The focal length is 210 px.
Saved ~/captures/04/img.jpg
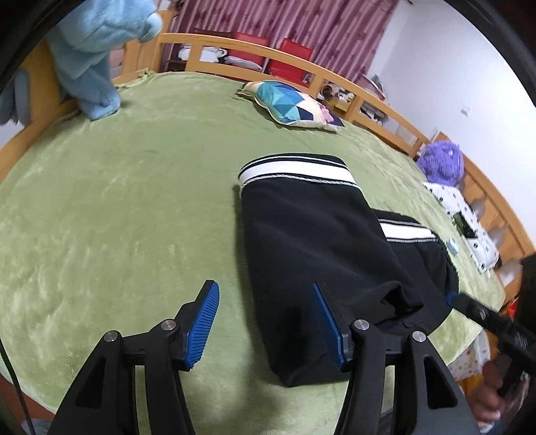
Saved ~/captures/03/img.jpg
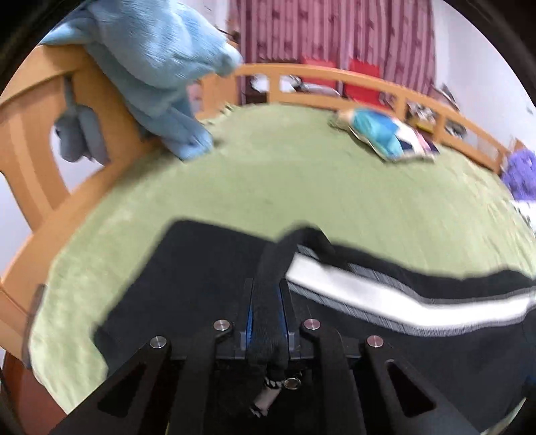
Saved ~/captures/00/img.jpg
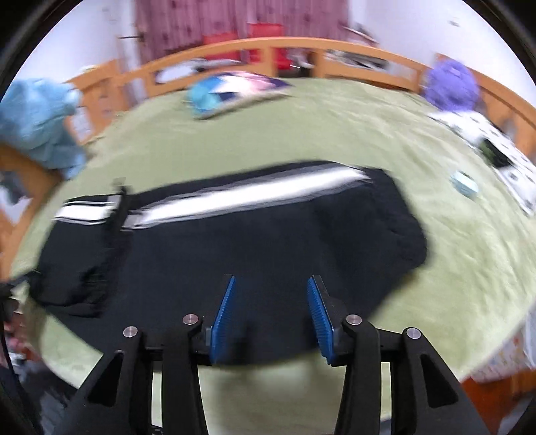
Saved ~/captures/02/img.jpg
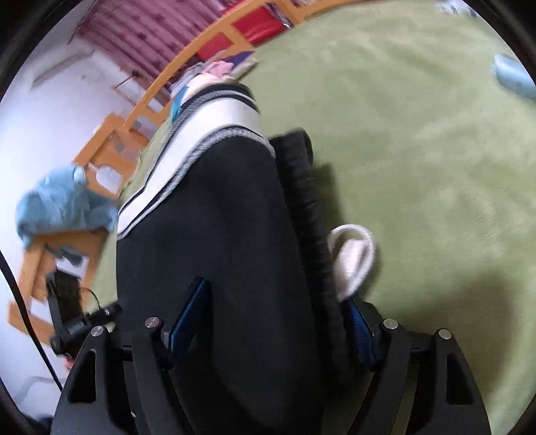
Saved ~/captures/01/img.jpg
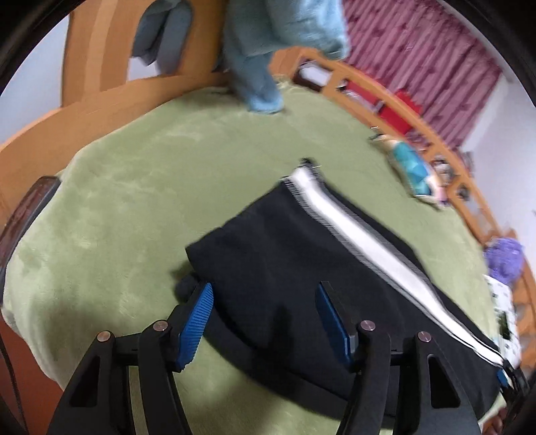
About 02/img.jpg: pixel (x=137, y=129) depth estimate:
40 inches
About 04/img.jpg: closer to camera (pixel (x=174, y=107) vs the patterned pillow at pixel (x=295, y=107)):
Pixel (x=174, y=107)
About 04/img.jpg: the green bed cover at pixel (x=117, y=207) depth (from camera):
8 inches
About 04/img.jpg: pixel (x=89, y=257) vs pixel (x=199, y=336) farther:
Pixel (x=89, y=257)
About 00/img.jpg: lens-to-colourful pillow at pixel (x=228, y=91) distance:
21 inches
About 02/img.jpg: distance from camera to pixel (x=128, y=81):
61 inches
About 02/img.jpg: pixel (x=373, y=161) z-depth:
5 inches
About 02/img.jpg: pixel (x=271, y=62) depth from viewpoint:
17 inches
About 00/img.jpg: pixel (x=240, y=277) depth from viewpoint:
8 inches
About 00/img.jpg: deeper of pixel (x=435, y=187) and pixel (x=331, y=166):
Pixel (x=435, y=187)
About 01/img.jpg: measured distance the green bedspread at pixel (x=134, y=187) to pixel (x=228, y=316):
6 inches
